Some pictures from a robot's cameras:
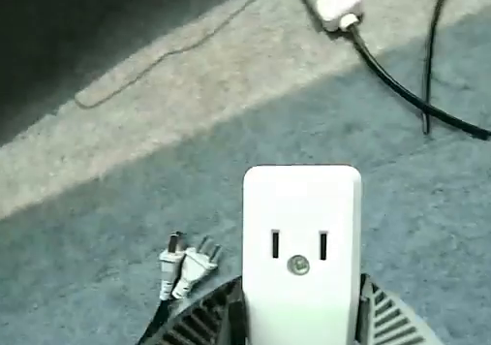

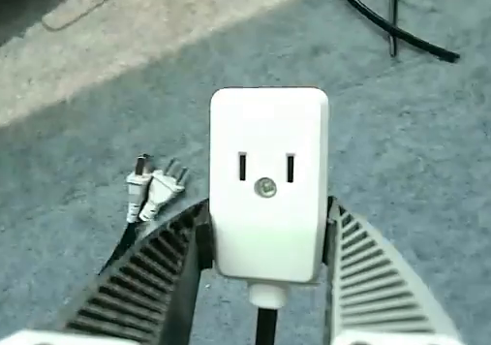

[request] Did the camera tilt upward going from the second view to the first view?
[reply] yes
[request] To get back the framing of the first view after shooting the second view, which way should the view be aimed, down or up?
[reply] up
